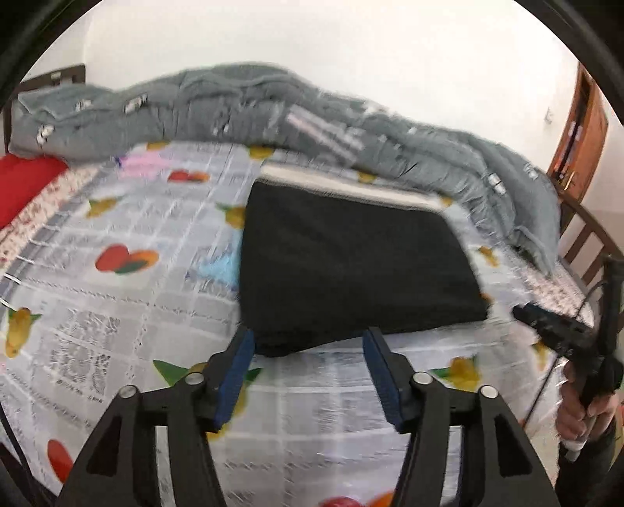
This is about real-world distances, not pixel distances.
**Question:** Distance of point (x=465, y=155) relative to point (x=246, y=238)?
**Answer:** 59.4 centimeters

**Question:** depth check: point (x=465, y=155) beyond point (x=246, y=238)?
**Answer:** Yes

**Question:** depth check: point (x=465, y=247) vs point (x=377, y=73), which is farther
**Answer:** Point (x=377, y=73)

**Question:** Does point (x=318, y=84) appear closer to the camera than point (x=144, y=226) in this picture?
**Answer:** No

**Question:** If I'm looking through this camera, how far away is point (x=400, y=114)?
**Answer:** 67.6 centimeters

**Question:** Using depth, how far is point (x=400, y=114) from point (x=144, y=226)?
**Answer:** 85.1 centimeters

